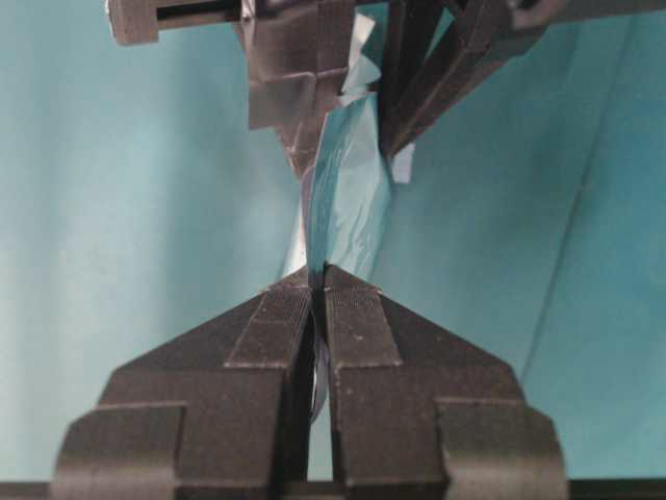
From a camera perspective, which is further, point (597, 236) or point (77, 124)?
point (597, 236)

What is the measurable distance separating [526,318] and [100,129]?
0.223m

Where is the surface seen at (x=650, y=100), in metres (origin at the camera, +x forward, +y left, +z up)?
(0.303, -0.145, 0.072)

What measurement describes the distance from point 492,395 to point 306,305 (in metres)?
0.048

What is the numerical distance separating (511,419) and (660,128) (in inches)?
10.91

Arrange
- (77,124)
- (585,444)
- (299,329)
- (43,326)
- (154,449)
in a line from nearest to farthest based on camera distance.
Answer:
(154,449), (299,329), (77,124), (43,326), (585,444)

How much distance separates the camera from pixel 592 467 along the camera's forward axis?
404 millimetres

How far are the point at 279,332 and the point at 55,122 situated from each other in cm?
20.6

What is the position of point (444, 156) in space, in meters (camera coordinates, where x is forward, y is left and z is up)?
(0.302, -0.052, 0.046)

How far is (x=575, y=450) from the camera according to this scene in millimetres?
395

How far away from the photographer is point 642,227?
0.333 metres

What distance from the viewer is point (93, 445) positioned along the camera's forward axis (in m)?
0.079

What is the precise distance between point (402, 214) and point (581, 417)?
171 mm

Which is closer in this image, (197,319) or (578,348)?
(197,319)

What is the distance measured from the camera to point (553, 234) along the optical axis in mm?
327

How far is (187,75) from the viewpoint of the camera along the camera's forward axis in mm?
271

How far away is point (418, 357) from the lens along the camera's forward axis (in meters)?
0.094

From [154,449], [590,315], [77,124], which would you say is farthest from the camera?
[590,315]

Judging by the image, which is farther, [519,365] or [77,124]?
[519,365]

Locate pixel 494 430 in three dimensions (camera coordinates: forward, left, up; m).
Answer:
(0.078, -0.019, -0.020)

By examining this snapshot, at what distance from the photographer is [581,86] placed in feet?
0.970

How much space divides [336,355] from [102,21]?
0.209m

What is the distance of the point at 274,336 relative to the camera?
105 mm
